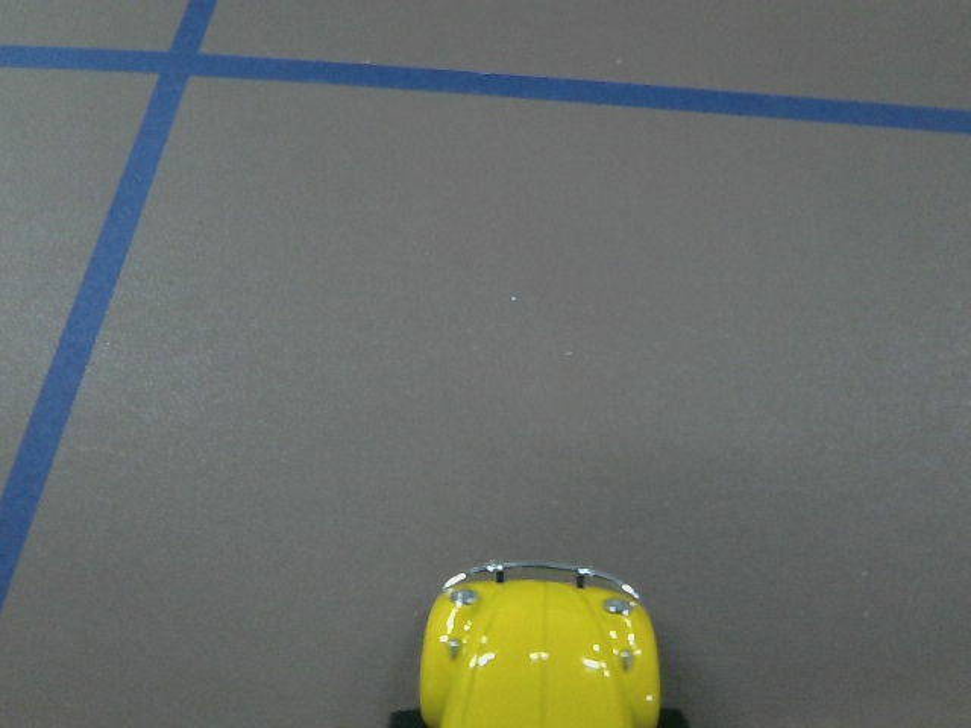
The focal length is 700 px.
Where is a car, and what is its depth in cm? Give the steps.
Position in the image: (534, 643)
Edges: (424, 644), (656, 644)
Span in pixels = 656 - 424 = 232 px
Physical span ≈ 4.4 cm
Depth = focal length * physical span / span in pixels = 700 * 4.4 / 232 = 13.3 cm
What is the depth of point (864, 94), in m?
0.229
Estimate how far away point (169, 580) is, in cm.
17.2
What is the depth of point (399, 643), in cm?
16.6
